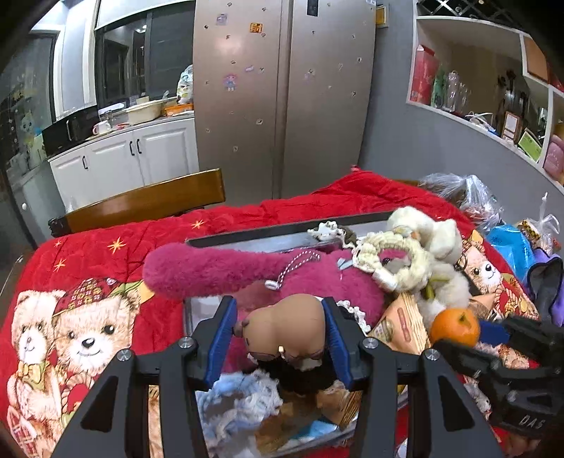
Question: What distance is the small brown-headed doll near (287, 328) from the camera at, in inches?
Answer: about 3.6 in

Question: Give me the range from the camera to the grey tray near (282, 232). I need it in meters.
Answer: about 0.239 m

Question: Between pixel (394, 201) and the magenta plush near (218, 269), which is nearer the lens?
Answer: the magenta plush near (218, 269)

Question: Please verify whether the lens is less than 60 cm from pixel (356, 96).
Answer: no

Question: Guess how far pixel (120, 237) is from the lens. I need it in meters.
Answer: about 0.267 m

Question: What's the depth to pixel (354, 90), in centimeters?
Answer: about 85.9 cm

